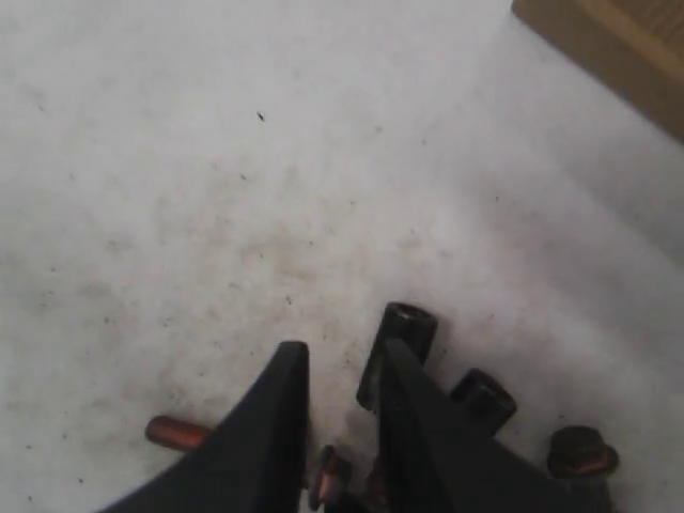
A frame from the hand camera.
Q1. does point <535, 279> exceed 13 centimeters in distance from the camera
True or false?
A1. True

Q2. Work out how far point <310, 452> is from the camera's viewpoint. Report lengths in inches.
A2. 7.2 inches

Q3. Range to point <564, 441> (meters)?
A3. 0.159 meters

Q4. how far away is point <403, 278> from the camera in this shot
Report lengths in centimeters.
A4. 17.6 centimeters

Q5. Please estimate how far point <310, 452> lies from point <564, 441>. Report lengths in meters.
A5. 0.083 meters

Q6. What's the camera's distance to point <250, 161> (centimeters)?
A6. 18.5 centimeters

